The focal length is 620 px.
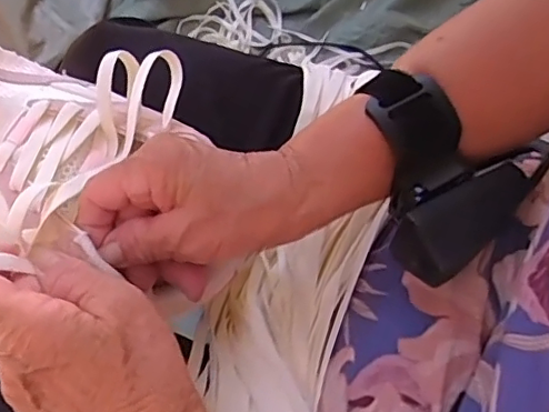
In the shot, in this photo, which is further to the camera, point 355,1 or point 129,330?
point 355,1

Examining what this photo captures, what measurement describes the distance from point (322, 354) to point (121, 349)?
5.49 inches

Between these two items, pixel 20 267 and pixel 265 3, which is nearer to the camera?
pixel 20 267

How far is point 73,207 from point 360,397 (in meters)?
0.168

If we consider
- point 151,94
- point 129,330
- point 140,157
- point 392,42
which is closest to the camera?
point 129,330

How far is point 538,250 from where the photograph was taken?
0.277 metres

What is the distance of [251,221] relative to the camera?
0.284 meters

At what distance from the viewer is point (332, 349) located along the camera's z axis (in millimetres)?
360

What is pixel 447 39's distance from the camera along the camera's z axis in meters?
0.306

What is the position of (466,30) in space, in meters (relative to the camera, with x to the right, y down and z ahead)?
(0.092, -0.087, 0.305)

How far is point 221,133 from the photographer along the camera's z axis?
1.284 ft

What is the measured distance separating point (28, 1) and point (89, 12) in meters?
0.092

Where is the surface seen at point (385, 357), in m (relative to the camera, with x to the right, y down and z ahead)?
(0.051, 0.071, 0.321)

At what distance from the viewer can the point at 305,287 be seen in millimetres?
372

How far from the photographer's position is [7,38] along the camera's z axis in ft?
2.446

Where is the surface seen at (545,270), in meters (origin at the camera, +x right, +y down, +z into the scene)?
(0.106, 0.023, 0.267)

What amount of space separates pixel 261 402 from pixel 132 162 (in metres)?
0.142

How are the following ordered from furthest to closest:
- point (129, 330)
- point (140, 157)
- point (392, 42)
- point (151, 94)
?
point (392, 42)
point (151, 94)
point (140, 157)
point (129, 330)

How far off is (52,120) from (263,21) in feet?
2.119

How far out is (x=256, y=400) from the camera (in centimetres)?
33.6

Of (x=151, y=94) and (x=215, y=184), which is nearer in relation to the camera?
(x=215, y=184)

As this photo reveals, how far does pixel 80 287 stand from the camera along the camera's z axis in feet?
0.876
